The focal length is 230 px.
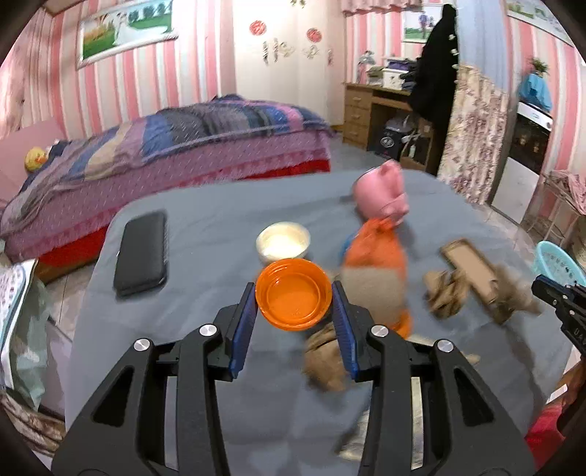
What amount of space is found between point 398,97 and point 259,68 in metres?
1.502

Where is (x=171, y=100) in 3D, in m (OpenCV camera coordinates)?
(-1.491, -1.634, 2.154)

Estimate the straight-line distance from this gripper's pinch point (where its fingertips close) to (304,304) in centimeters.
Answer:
1.7

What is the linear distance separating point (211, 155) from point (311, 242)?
87.6 cm

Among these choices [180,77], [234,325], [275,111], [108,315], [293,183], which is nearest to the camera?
[234,325]

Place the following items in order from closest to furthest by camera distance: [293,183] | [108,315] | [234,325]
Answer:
[234,325] < [108,315] < [293,183]

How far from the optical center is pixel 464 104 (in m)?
0.756

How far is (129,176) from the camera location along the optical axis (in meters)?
0.795

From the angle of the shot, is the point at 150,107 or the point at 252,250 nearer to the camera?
the point at 252,250

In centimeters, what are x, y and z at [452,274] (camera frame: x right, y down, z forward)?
(17.5, 4.5, 20.1)

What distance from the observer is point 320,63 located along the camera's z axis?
2.293 metres

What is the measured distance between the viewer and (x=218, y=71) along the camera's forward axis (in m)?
2.246

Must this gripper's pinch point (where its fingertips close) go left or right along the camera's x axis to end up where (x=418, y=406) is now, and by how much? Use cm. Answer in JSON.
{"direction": "right", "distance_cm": 10.7}

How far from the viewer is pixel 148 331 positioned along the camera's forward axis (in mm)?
187

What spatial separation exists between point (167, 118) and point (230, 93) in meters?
1.314

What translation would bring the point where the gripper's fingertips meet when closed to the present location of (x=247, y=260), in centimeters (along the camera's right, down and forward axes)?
(-5.6, -0.1, 14.4)

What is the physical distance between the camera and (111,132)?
1469 millimetres

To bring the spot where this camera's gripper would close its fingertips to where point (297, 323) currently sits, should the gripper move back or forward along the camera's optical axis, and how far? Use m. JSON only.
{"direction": "back", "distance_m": 0.022}

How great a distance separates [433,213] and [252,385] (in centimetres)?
39.4

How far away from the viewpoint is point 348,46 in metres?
2.281

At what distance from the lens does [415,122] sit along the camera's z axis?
177.0 centimetres

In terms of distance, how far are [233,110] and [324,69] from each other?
206.1cm

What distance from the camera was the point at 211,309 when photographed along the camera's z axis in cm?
21.6

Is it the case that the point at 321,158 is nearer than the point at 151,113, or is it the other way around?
the point at 321,158

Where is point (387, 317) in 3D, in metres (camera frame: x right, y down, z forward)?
(0.081, 0.072, 0.173)

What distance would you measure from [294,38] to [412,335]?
297.7 centimetres
